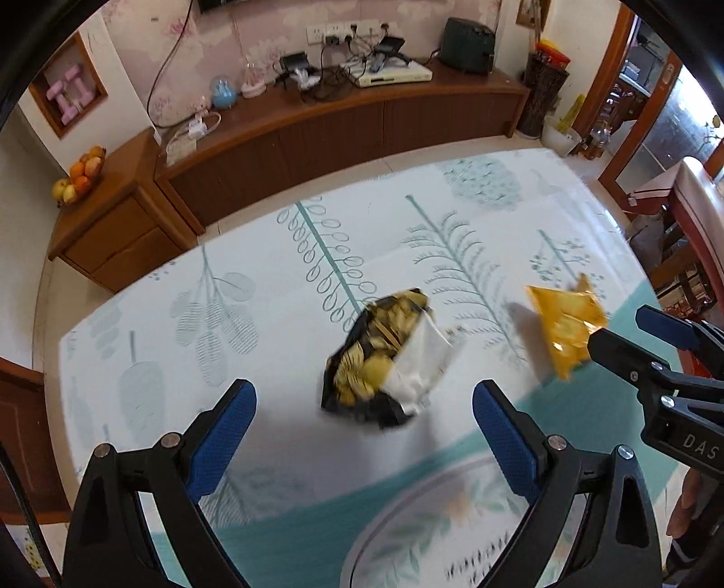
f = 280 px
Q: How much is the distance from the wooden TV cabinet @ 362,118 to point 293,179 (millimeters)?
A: 369 millimetres.
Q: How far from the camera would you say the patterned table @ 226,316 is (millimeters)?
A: 179 millimetres.
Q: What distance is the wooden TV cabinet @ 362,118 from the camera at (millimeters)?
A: 873 millimetres.
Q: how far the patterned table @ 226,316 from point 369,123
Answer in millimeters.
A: 1028 millimetres.
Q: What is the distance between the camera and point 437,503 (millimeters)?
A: 133 millimetres.
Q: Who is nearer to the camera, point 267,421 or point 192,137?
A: Point 267,421.
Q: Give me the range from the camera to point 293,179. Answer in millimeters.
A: 1020 millimetres.
